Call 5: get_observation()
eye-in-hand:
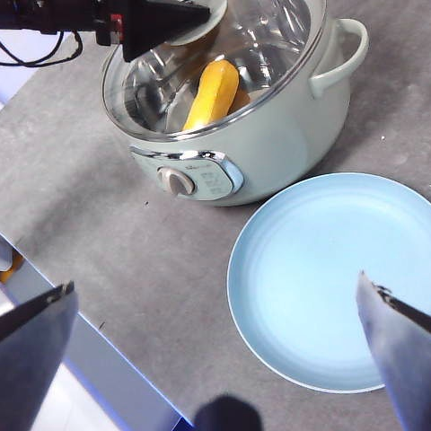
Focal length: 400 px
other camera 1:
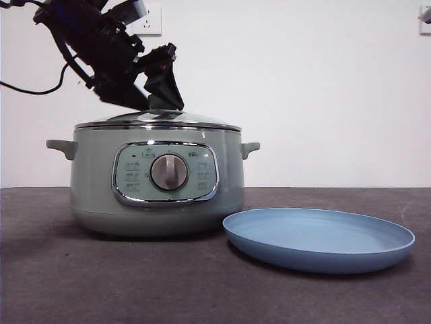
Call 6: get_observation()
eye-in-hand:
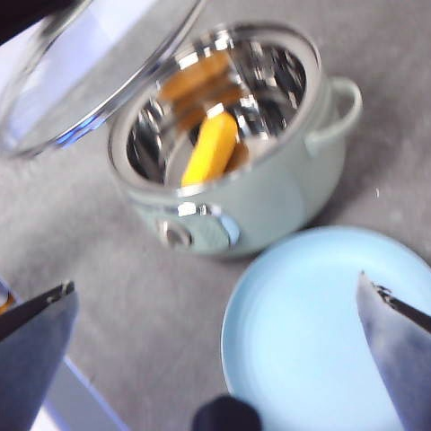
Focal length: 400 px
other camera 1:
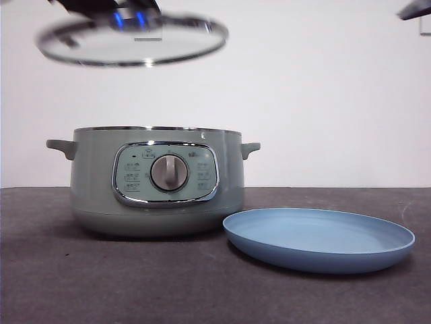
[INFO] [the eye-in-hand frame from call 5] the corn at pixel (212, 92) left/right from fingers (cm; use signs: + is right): -0.9
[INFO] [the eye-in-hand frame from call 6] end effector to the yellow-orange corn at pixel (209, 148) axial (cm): 33.2
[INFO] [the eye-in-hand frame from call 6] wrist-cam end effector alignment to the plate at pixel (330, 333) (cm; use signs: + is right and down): 9.9, 16.0
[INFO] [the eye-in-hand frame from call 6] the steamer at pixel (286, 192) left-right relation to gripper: right
